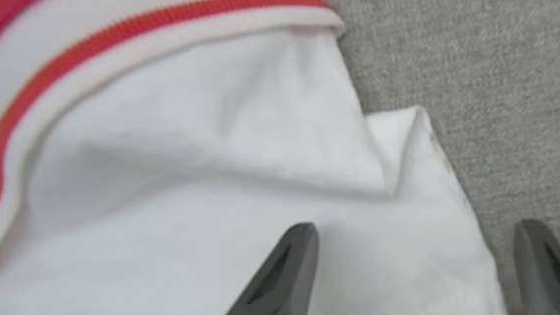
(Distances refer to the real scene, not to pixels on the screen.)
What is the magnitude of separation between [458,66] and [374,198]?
0.112 ft

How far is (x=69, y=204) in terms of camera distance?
119 millimetres

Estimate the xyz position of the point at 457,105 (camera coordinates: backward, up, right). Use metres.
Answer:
(-0.100, 0.012, 0.037)

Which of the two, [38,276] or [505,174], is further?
[38,276]

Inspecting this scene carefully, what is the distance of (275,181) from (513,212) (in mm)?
50

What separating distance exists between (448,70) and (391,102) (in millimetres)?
14

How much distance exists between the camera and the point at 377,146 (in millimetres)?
101

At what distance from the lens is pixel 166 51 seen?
0.094 metres

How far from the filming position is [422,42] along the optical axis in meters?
0.107

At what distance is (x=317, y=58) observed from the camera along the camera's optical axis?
0.344 feet

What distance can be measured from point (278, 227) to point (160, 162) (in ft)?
0.089

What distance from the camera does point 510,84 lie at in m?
0.095

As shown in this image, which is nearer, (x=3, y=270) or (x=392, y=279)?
(x=392, y=279)

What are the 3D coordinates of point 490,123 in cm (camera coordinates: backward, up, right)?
(-9.6, 0.8, 4.3)

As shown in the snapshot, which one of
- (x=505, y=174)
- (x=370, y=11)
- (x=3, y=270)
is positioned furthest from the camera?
(x=3, y=270)

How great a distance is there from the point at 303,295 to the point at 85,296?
6.2 centimetres

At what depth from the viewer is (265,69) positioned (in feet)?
0.326

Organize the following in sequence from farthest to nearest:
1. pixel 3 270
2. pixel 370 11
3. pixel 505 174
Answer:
pixel 3 270
pixel 370 11
pixel 505 174

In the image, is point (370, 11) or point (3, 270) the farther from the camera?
point (3, 270)

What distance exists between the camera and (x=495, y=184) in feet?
0.307

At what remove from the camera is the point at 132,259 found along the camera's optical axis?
0.123 metres

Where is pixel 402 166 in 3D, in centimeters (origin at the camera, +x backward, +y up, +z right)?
(-10.0, -0.2, 2.5)
